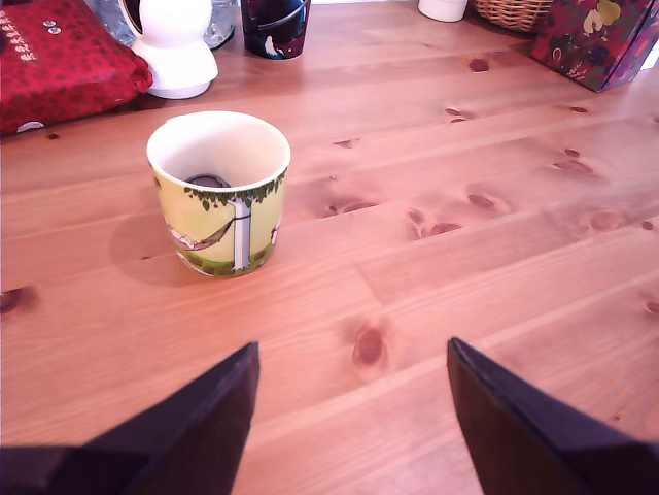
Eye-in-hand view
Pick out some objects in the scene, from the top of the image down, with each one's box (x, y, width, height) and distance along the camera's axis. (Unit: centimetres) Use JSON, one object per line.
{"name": "dark red floral box", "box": [532, 0, 127, 92], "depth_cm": 56.9}
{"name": "white figurine", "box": [119, 0, 99, 99], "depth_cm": 44.0}
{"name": "red patterned pouch", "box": [0, 0, 152, 134], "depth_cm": 38.9}
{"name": "black cup", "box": [241, 0, 70, 60], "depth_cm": 51.8}
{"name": "yellow cup", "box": [146, 111, 144, 166], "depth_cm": 32.9}
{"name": "dark round object", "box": [185, 174, 46, 14], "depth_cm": 31.7}

